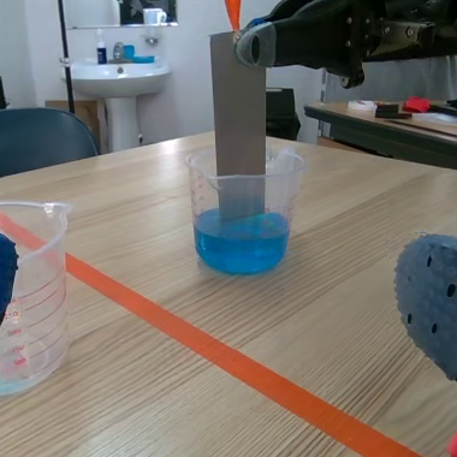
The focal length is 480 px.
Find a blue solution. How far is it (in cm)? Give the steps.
Pixel: (247, 245)
Edges: (195, 239), (285, 245)
Apparent span = sqrt((285 - 195)**2 + (245 - 239)**2) = 90 px
Physical span ~ 7.2 cm
Distance = focal length * physical span / apparent span = 480 * 7.2 / 90 = 38.4 cm
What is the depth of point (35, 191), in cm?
59.1
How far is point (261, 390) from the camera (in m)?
0.261
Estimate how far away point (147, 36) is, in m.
2.605
